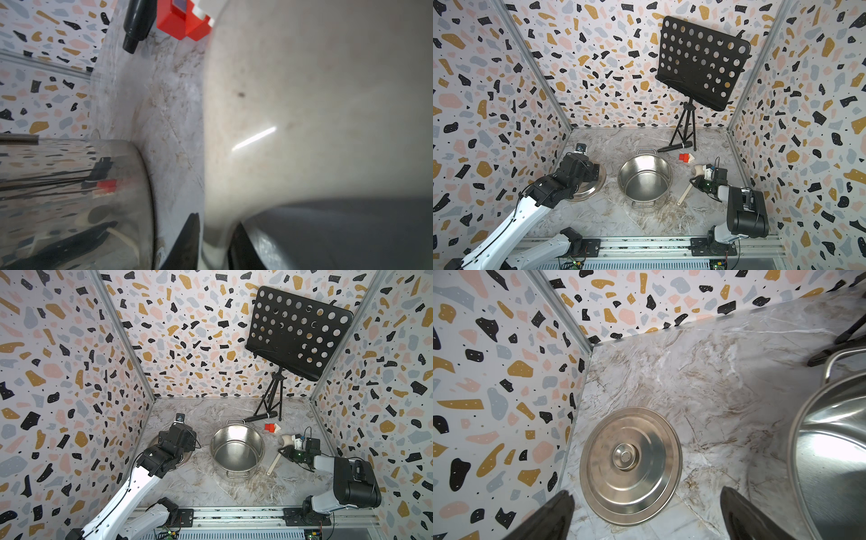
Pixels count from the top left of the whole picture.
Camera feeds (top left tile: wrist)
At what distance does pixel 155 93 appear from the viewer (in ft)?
0.680

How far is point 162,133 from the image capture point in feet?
0.618

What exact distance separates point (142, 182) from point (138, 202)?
0.082ft

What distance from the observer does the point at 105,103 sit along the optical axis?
0.446 metres

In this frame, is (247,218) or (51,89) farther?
(51,89)

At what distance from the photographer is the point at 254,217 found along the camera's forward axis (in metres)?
0.098

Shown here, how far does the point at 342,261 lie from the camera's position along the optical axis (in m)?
0.066

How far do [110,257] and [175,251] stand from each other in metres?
0.134

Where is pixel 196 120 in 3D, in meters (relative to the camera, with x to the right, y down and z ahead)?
(-0.017, -0.012, 0.143)

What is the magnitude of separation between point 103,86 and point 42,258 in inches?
19.21

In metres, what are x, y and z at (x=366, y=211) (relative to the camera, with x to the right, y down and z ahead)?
(0.062, 0.029, 0.061)

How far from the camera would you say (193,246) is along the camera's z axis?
6.9cm

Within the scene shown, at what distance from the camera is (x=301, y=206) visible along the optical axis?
0.256ft

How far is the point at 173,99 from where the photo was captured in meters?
0.174

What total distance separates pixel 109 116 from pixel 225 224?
427 millimetres

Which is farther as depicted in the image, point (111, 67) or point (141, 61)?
point (111, 67)

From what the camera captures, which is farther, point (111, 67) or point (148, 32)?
point (111, 67)
